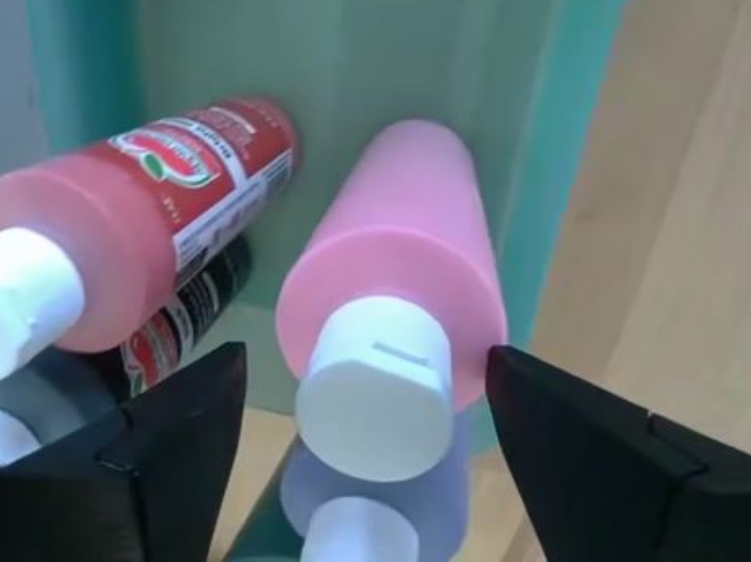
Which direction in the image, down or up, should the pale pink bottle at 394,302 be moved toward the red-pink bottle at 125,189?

Up

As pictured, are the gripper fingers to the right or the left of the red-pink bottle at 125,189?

Right

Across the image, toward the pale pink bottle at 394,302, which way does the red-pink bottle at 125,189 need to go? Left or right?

Right

